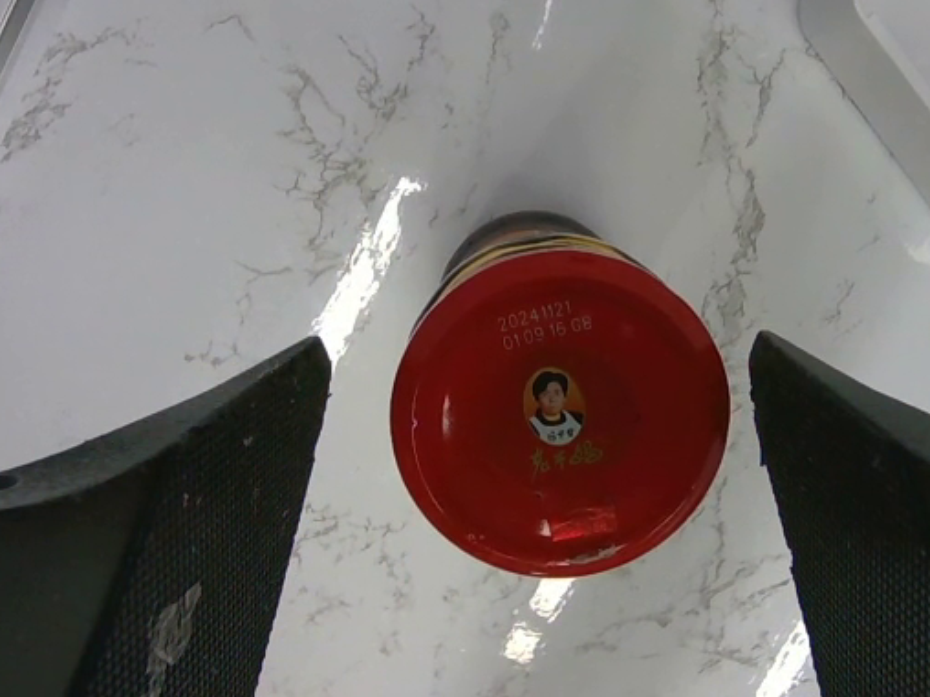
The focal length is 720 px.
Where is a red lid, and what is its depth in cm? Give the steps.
Position in the image: (559, 405)
Edge pixels: (450, 540), (666, 288)
Apparent size = √((666 - 450)² + (540 - 288)²) = 332 px
True size ≈ 6.4 cm
Distance from the camera = focal length × true size / apparent size = 720 × 6.4 / 332 = 13.9 cm
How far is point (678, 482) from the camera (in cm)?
13.9
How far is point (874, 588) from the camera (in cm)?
9.3
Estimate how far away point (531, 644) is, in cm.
28.8
